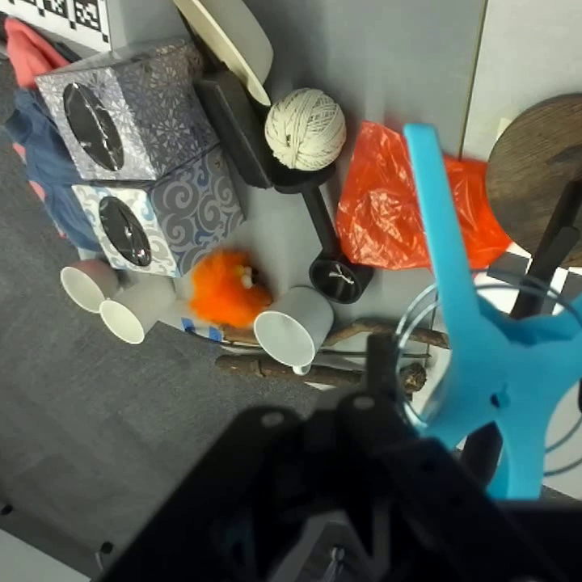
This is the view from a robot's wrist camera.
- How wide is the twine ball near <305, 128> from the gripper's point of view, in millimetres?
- 80 millimetres.
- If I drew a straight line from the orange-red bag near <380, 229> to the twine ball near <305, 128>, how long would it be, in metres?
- 0.14 metres.
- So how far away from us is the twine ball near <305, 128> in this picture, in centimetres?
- 58 centimetres.
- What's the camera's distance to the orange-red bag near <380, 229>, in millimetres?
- 653 millimetres.
